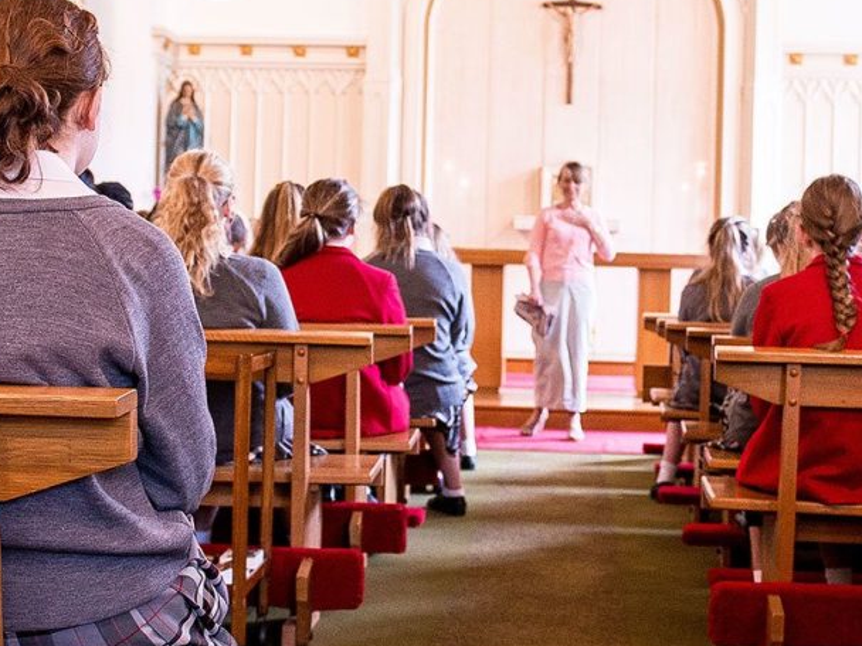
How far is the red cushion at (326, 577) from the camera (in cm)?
354.5
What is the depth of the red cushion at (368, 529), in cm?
434.4
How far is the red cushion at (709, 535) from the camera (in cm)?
449.6
